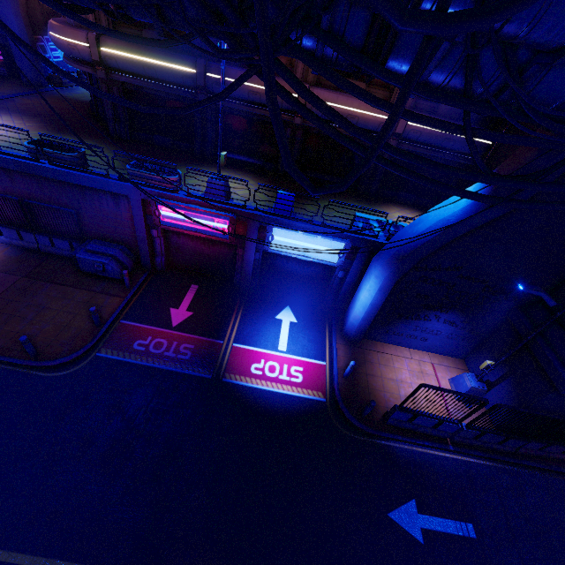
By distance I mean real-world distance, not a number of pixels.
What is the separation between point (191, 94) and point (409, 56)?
13.0 metres

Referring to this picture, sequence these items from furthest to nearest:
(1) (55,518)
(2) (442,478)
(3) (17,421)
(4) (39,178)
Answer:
(4) (39,178), (2) (442,478), (3) (17,421), (1) (55,518)

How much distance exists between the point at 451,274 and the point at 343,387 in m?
6.38

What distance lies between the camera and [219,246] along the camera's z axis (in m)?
14.7

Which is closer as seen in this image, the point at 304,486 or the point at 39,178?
the point at 304,486

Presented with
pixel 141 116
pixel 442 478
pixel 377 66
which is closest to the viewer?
pixel 377 66

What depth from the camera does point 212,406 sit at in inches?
419

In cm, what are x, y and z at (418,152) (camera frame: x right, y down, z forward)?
(760, -726, 1575)

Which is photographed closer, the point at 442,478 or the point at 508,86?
the point at 508,86

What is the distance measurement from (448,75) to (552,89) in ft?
5.99

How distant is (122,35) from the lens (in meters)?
5.15

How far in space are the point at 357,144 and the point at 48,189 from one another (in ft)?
47.1

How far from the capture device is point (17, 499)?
25.7ft

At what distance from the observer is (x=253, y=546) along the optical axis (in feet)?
26.2

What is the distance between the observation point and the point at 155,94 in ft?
50.3

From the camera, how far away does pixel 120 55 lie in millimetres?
13461

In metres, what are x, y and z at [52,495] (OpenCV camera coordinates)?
(-6.52, 6.04, 8.01)

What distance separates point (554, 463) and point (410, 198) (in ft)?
46.1

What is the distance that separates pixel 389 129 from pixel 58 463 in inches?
471

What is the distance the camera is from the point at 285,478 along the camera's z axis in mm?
9375

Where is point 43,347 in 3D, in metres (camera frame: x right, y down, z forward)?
(-9.24, 2.51, 10.93)

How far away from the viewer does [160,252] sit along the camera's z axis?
14.9 metres
